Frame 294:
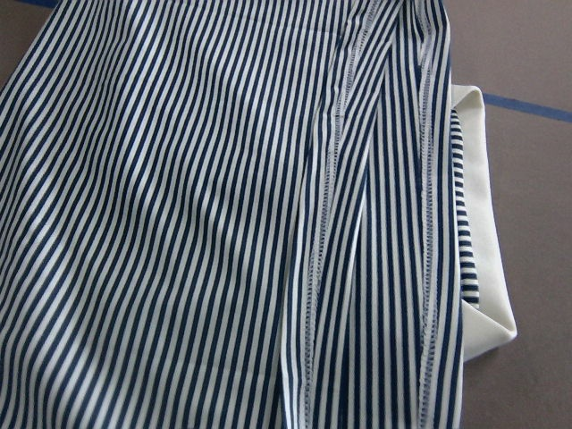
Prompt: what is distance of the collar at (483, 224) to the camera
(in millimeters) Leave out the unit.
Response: 257

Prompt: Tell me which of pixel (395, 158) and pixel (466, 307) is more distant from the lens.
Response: pixel (395, 158)

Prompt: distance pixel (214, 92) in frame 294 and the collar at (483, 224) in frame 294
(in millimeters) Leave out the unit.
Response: 199

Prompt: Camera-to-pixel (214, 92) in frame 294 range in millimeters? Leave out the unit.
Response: 292

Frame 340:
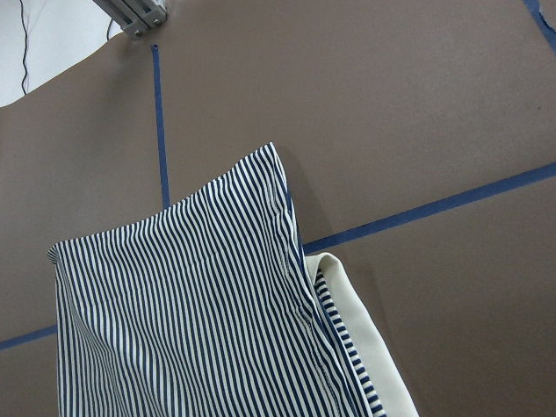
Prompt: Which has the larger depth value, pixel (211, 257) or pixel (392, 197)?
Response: pixel (211, 257)

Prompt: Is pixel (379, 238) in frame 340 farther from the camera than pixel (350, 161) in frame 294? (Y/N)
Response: Y

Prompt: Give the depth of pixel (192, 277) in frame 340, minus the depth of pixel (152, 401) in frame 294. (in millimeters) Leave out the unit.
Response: 196

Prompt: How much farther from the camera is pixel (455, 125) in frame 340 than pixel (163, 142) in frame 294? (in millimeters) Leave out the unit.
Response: 68

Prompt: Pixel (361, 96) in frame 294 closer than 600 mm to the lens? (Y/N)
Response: Y

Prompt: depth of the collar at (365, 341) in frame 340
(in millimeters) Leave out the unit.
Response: 312

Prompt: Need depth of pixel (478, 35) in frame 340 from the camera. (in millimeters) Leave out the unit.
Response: 361

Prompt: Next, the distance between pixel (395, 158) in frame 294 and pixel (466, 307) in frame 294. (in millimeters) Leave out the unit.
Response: 101

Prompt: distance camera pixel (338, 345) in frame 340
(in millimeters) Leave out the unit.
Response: 313

